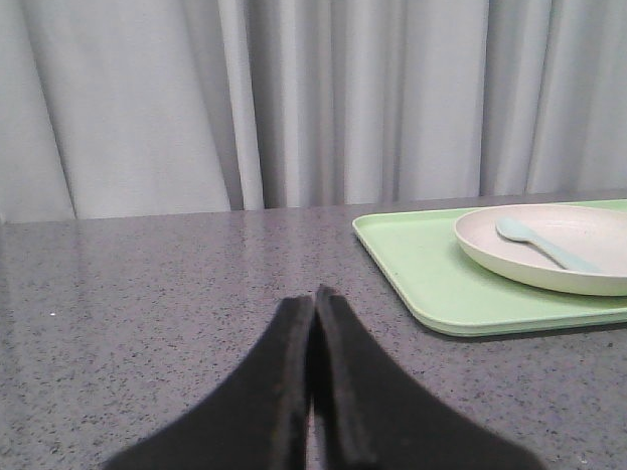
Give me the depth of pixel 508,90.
The camera is separated from pixel 508,90 by 26.1 in.

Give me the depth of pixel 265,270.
The camera is separated from pixel 265,270 by 17.8 in.

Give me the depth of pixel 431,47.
The camera is separated from pixel 431,47 by 24.6 in.

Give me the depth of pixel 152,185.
The camera is separated from pixel 152,185 by 24.7 in.

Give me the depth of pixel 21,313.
The camera is separated from pixel 21,313 by 15.1 in.

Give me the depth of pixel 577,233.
The camera is separated from pixel 577,233 by 20.2 in.

